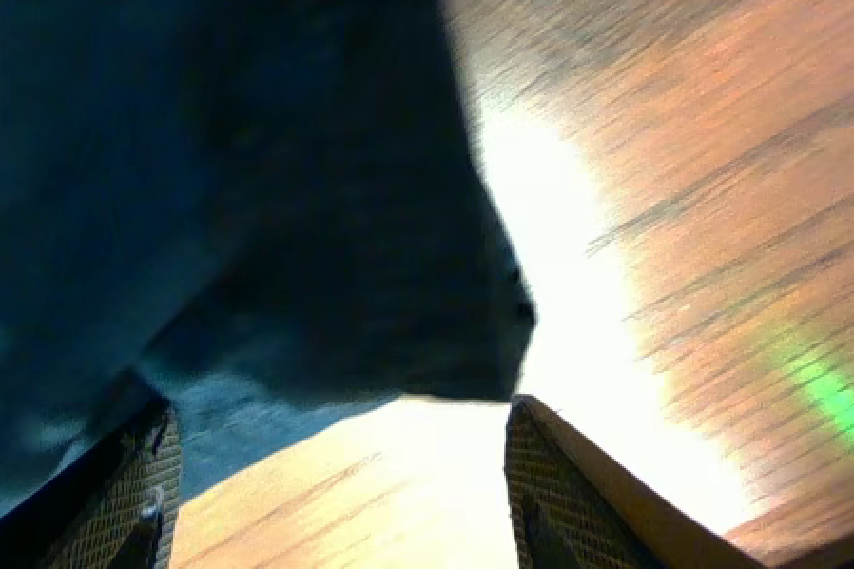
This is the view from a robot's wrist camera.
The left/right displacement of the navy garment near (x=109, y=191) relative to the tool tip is 2.8 centimeters to the left.
